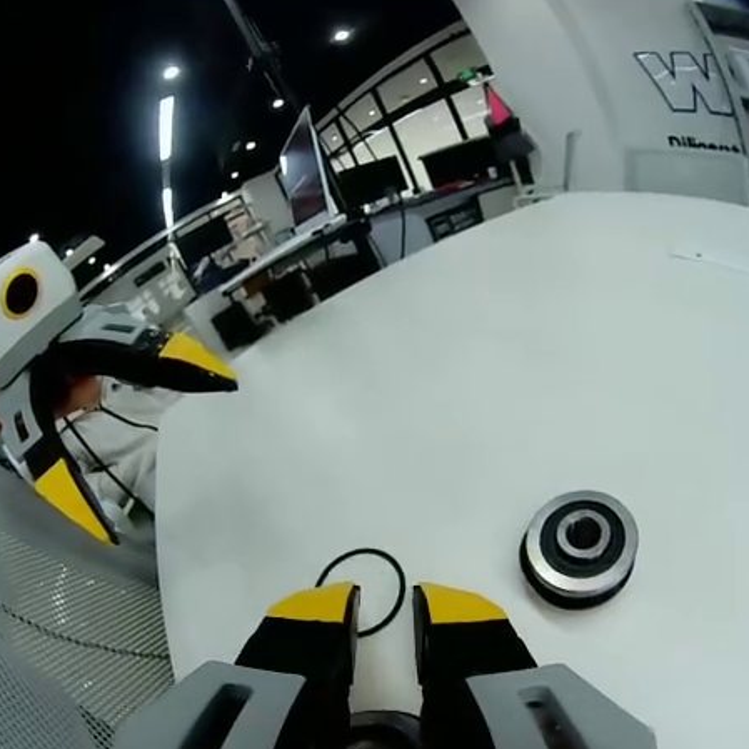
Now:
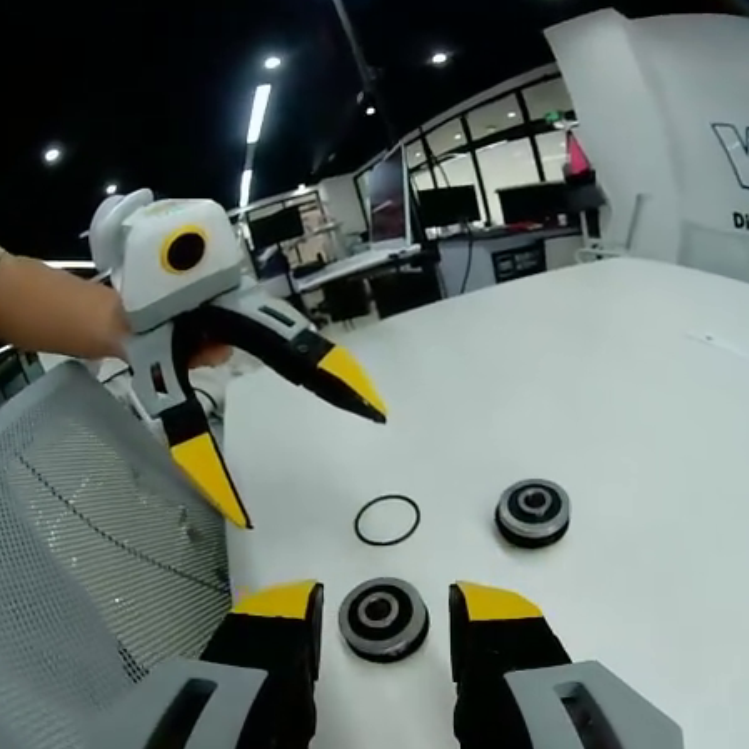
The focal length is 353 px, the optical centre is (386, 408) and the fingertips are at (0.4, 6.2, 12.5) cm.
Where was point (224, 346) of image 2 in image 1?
[89, 378]
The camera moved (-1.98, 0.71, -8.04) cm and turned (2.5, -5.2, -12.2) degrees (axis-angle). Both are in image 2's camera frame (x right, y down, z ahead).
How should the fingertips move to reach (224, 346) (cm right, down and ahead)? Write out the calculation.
In image 1: (89, 378)
Lens distortion: too large to triangulate
Depth by eye ≈ 22.4 cm
Right of the camera ≈ -11.2 cm
Down from the camera ≈ -4.3 cm
From the fingertips = (right, down, depth) - fingertips = (-11.2, -4.3, 22.4) - (0.4, 6.2, 12.5) = (-11.6, -10.5, 9.9) cm
Between the fingers? no
